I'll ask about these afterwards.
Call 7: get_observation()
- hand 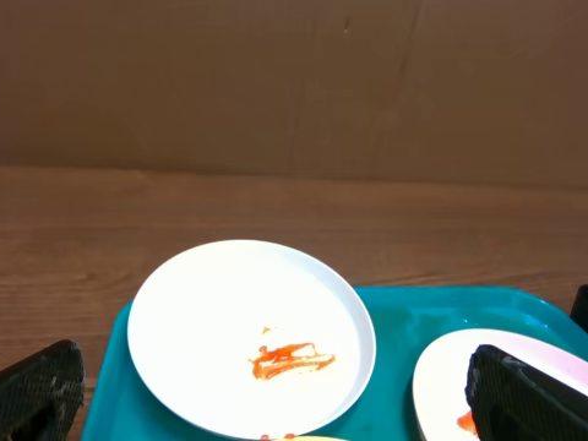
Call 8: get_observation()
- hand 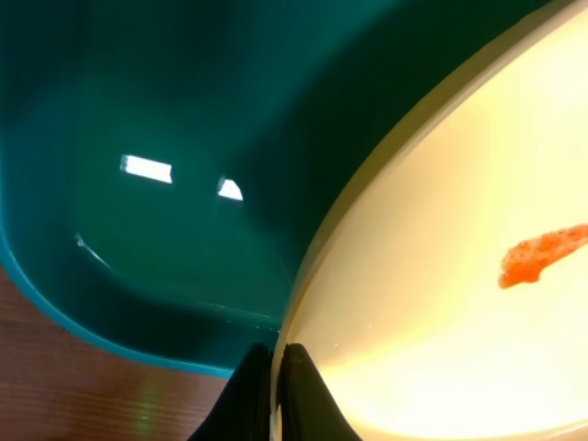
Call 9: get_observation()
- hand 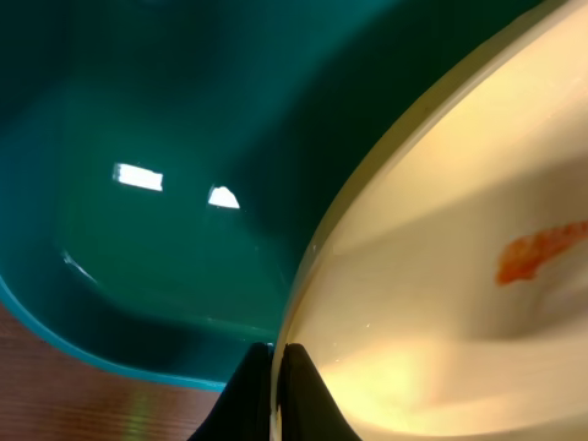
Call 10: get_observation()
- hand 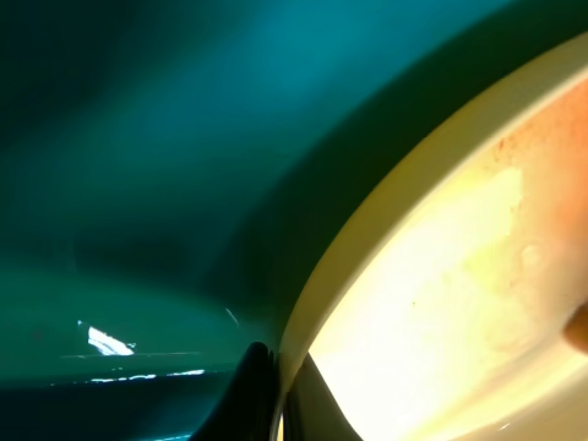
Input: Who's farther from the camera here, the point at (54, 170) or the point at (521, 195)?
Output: the point at (521, 195)
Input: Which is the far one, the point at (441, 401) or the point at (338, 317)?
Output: the point at (441, 401)
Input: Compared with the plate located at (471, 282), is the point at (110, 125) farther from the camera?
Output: no
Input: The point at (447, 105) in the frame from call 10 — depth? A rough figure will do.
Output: 8 centimeters
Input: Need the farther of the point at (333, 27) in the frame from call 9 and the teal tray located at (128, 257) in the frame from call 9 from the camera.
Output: the teal tray located at (128, 257) in the frame from call 9
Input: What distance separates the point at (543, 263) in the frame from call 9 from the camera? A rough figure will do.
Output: 12 centimeters
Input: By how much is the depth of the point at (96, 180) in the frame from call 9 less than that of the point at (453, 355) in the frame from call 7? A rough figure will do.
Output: 23 centimeters
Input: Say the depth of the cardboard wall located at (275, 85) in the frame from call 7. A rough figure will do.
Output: 56 centimeters
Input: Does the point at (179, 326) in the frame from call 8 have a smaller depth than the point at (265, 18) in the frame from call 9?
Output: no
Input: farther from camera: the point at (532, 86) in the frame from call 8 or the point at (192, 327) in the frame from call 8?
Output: the point at (192, 327) in the frame from call 8
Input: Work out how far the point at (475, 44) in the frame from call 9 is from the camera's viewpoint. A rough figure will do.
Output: 9 centimeters
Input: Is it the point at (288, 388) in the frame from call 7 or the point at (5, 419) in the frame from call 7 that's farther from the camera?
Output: the point at (288, 388) in the frame from call 7
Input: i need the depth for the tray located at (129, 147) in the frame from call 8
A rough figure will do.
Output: 10 centimeters
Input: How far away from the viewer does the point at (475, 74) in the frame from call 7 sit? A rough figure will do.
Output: 61 centimeters
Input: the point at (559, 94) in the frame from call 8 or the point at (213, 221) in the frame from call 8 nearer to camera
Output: the point at (559, 94) in the frame from call 8
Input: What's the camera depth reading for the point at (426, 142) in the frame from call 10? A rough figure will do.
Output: 8 centimeters
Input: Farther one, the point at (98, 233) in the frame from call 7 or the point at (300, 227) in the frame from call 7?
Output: the point at (300, 227) in the frame from call 7
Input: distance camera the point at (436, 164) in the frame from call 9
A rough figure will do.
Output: 9 centimeters
